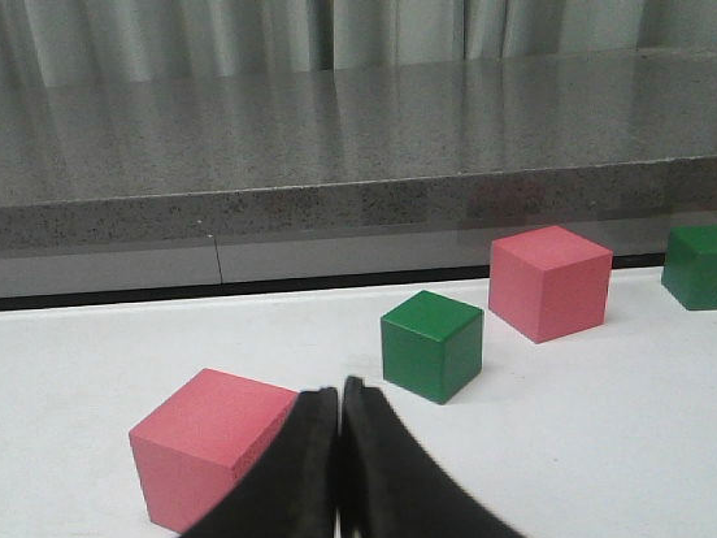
the green cube at x=431, y=343-the pink cube at x=201, y=443 closer to camera: The pink cube.
width across the green cube at x=431, y=343: 63 millimeters.
the green cube at x=431, y=343–the pink cube at x=201, y=443 distance: 152 millimeters.
